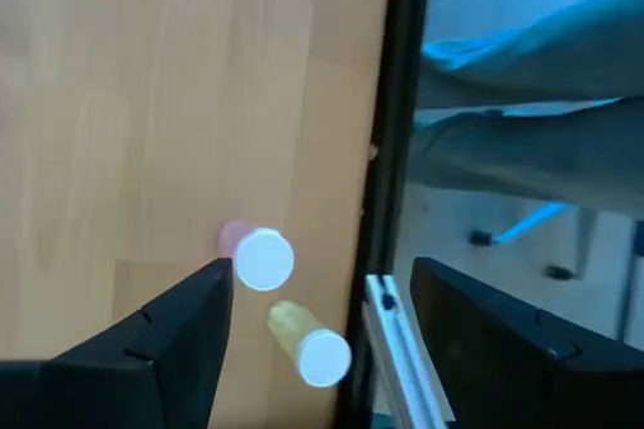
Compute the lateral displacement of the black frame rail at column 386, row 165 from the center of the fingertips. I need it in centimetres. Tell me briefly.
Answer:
Roughly 5.8 cm to the right.
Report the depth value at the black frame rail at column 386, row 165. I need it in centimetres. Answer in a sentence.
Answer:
It's about 26.9 cm away.
